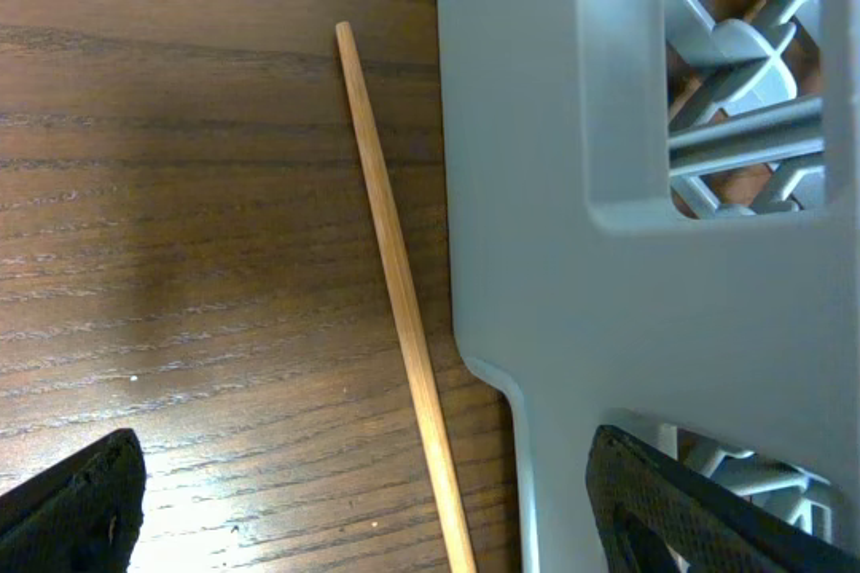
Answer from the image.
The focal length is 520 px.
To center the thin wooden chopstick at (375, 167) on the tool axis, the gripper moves 0.006 m right and 0.040 m up.
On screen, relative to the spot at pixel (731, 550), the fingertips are higher.
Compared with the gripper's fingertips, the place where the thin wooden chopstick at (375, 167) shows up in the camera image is higher.
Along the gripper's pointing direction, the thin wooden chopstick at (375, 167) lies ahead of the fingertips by 0.078 m.
